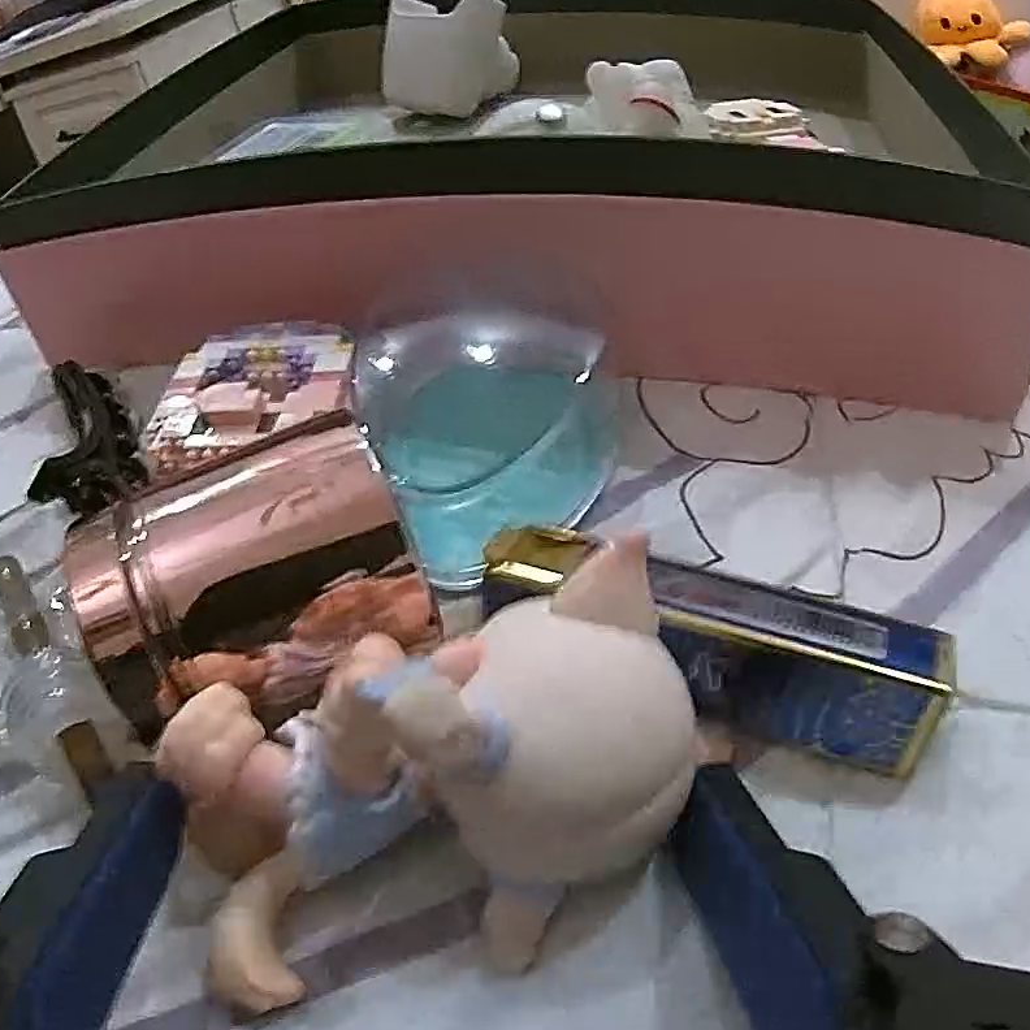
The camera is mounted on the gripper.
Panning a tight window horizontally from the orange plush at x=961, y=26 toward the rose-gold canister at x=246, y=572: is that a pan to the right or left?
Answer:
Left.
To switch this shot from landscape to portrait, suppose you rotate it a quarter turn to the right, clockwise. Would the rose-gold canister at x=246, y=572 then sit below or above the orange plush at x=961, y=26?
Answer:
Above.
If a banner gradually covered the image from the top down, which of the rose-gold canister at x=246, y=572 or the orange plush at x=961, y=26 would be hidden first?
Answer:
The orange plush.
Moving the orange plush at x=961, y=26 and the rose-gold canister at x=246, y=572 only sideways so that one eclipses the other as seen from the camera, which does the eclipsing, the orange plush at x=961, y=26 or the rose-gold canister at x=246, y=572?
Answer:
The rose-gold canister.
